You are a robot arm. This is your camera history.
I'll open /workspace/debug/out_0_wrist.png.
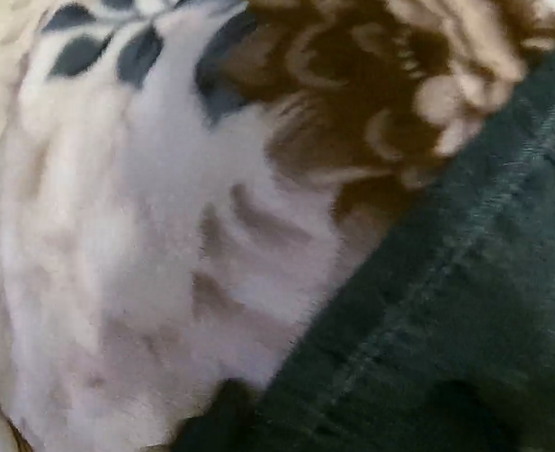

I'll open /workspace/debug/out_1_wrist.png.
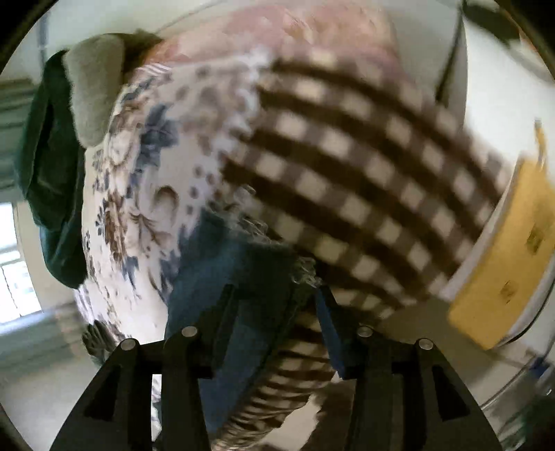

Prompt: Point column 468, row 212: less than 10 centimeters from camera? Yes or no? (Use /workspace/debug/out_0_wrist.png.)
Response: yes

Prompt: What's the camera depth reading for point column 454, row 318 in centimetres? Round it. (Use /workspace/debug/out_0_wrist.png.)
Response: 6

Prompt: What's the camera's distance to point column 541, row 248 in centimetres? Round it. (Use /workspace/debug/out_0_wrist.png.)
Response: 5

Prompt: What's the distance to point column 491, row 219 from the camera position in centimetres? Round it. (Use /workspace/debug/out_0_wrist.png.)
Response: 6

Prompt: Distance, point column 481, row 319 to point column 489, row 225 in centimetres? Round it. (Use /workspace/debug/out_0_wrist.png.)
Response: 2

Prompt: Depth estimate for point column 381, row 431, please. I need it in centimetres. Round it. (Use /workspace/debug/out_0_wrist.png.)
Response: 6

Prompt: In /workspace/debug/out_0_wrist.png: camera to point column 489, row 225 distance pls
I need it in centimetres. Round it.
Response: 6

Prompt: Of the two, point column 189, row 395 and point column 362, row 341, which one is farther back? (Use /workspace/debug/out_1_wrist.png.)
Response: point column 362, row 341

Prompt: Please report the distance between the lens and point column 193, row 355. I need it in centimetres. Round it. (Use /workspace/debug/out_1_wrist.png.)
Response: 6

